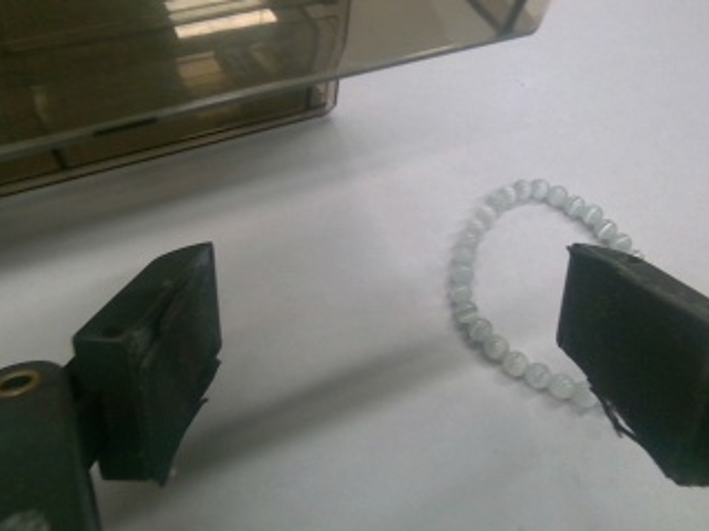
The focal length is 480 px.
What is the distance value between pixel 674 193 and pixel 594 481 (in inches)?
4.00

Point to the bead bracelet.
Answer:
(519, 284)

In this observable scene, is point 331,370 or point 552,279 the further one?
point 552,279

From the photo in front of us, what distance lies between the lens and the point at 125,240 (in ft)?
0.402

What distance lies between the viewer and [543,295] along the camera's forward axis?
12.9 centimetres

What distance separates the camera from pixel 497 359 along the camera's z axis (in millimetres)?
117

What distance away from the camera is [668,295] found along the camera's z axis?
0.070 meters

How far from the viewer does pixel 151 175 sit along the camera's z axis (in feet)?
0.441

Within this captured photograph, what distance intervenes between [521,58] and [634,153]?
0.185ft

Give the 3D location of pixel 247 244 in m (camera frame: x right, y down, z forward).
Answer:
(-0.028, -0.006, 0.126)

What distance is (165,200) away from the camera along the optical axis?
5.15 inches

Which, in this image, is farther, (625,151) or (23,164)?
(625,151)

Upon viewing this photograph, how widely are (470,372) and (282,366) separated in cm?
4.4

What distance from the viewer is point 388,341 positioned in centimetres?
11.6

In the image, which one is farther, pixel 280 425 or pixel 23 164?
pixel 23 164

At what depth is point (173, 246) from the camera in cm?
12.3

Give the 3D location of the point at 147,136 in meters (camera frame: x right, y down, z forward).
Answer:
(-0.059, -0.037, 0.135)

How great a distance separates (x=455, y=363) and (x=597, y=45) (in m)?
0.162
